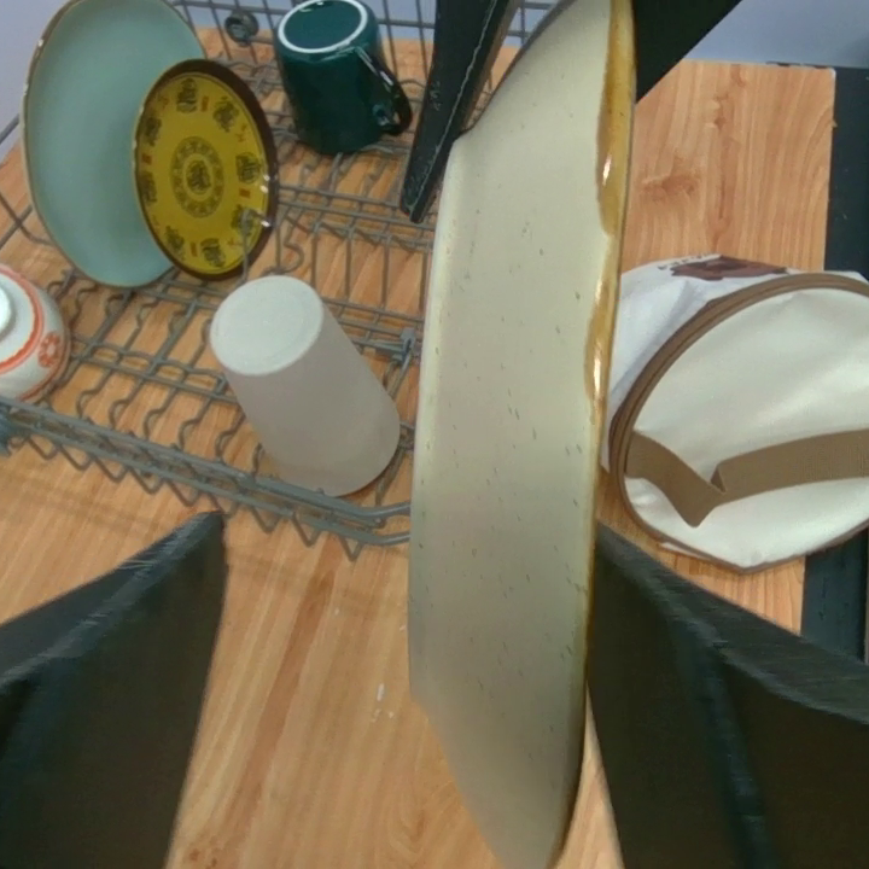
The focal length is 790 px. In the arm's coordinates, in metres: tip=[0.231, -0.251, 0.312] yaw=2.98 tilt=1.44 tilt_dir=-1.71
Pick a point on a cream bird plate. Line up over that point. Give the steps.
Cream bird plate: pixel (531, 203)
Going straight down, the gripper lands at: (495, 791)
Gap right in the image ~ 0.029 m
Gap up in the image ~ 0.027 m
Image right, in the arm's axes = (cos(yaw), sin(yaw)) = (cos(2.98), sin(2.98)) = (-0.987, 0.161)
Image up, in the arm's axes = (-sin(yaw), cos(yaw)) = (-0.161, -0.987)
Move = gap right * image right + gap up * image up = 0.029 * (-0.987, 0.161) + 0.027 * (-0.161, -0.987) = (-0.033, -0.022) m
Goal = tip + move = (0.231, -0.251) + (-0.033, -0.022) = (0.198, -0.273) m
Length of the move = sqrt((-0.033)**2 + (-0.022)**2) = 0.040 m
Lined up already (within 0.02 m)? 0.040 >= 0.02, so no
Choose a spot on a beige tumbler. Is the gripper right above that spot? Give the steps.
Beige tumbler: pixel (318, 406)
Going straight down, the gripper lands at: (495, 791)
Gap right in the image ~ -0.078 m
Gap up in the image ~ 0.173 m
Image right, in the arm's axes = (cos(yaw), sin(yaw)) = (cos(2.98), sin(2.98)) = (-0.987, 0.161)
Image up, in the arm's axes = (-sin(yaw), cos(yaw)) = (-0.161, -0.987)
Move = gap right * image right + gap up * image up = -0.078 * (-0.987, 0.161) + 0.173 * (-0.161, -0.987) = (0.049, -0.183) m
Goal = tip + move = (0.231, -0.251) + (0.049, -0.183) = (0.280, -0.434) m
Length of the move = sqrt(0.049**2 + (-0.183)**2) = 0.189 m
Lined up (within 0.02 m)? 0.189 >= 0.02, so no
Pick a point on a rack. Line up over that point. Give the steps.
Rack: pixel (134, 408)
Going straight down, the gripper lands at: (495, 791)
Gap right in the image ~ -0.240 m
Gap up in the image ~ 0.250 m
Image right, in the arm's axes = (cos(yaw), sin(yaw)) = (cos(2.98), sin(2.98)) = (-0.987, 0.161)
Image up, in the arm's axes = (-sin(yaw), cos(yaw)) = (-0.161, -0.987)
Move = gap right * image right + gap up * image up = -0.240 * (-0.987, 0.161) + 0.250 * (-0.161, -0.987) = (0.197, -0.285) m
Goal = tip + move = (0.231, -0.251) + (0.197, -0.285) = (0.428, -0.536) m
Length of the move = sqrt(0.197**2 + (-0.285)**2) = 0.346 m
Lined up already (within 0.02 m)? 0.346 >= 0.02, so no
